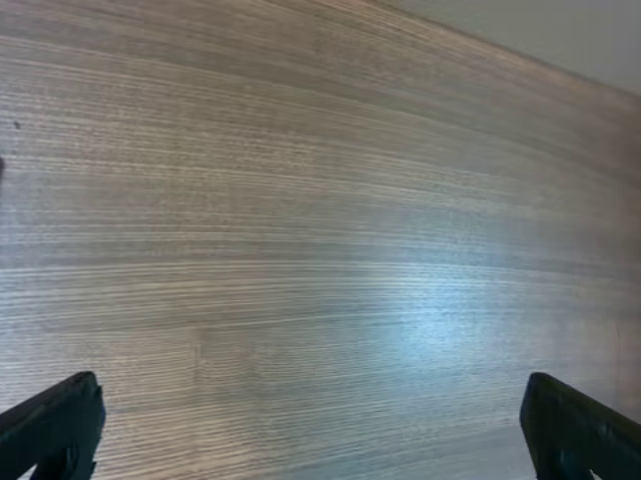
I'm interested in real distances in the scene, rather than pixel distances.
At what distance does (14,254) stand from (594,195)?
0.56m

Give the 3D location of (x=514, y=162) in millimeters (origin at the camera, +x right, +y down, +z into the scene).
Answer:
(201, -81, 449)

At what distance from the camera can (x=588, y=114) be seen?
51.4 centimetres

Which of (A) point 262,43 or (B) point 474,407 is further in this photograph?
(B) point 474,407

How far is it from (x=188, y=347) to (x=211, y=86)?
186 mm

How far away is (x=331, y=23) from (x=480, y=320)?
298 millimetres

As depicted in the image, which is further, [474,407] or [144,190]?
[474,407]

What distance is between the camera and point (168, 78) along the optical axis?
11.84 inches

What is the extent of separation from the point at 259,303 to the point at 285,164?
0.11m

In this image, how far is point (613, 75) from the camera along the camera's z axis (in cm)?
51.4

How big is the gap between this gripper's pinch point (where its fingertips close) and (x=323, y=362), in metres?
0.24

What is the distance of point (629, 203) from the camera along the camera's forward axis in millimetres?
536

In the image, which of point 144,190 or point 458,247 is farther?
point 458,247

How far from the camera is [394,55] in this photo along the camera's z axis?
39.1cm

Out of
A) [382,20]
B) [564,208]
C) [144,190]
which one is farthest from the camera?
[564,208]

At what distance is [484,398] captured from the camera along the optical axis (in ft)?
1.32

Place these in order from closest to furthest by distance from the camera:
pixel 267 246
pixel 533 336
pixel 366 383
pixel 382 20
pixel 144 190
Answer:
pixel 144 190, pixel 267 246, pixel 366 383, pixel 382 20, pixel 533 336

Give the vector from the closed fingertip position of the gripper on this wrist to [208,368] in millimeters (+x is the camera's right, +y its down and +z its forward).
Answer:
(-74, 54, 200)

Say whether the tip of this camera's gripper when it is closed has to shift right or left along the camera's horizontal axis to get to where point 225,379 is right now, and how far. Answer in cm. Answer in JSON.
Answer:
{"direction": "left", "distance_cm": 6.4}

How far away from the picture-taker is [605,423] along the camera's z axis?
7.0 cm

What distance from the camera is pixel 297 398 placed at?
1.052ft

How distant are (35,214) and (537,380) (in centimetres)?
27.8

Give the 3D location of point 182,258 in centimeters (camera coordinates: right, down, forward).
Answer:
(-9.4, 1.2, 29.4)

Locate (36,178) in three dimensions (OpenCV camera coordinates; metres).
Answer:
(-0.173, -0.038, 0.260)

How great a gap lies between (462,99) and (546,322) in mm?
244

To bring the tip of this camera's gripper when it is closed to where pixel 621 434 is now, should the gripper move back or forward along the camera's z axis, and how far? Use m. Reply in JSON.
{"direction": "back", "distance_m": 0.028}

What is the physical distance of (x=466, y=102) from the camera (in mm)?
426
